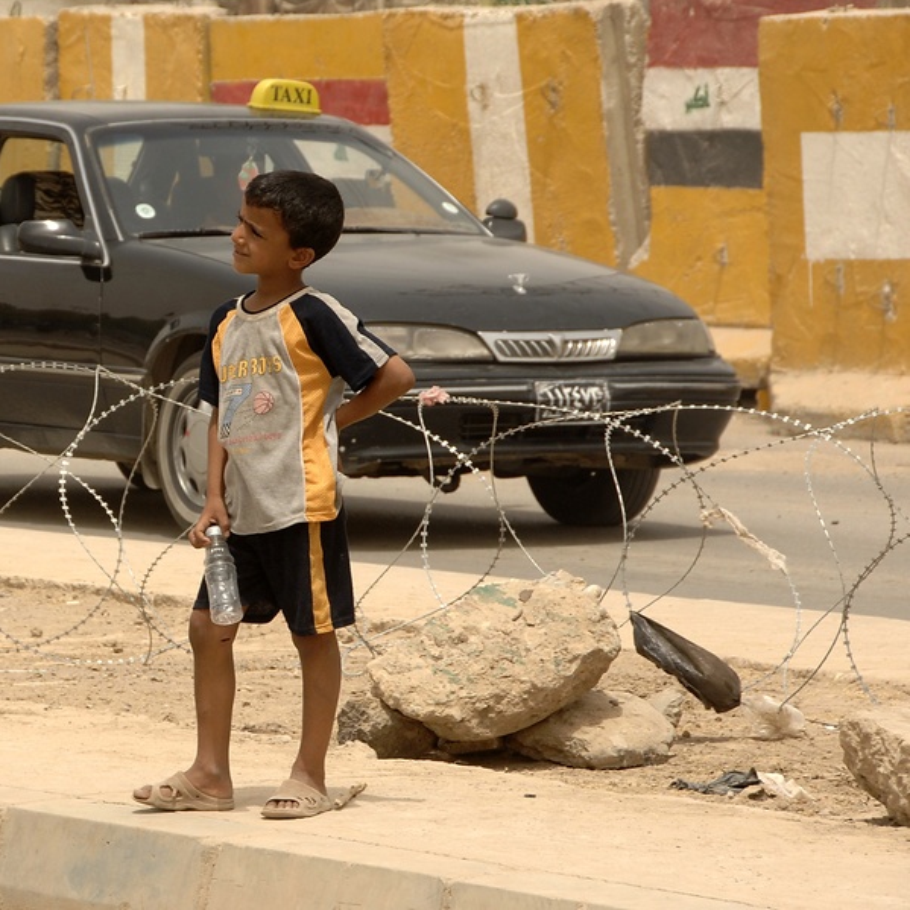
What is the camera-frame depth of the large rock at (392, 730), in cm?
1262.5
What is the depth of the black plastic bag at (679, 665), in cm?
1287.5
